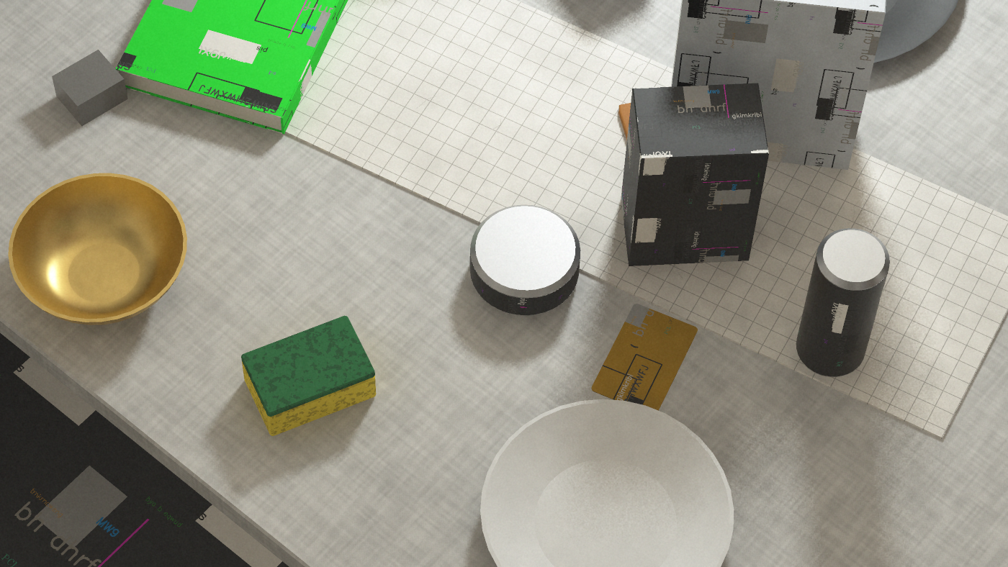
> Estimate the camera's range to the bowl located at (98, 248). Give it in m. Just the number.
1.94
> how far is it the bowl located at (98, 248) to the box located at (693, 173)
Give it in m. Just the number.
0.47
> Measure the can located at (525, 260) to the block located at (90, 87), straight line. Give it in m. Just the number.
0.39
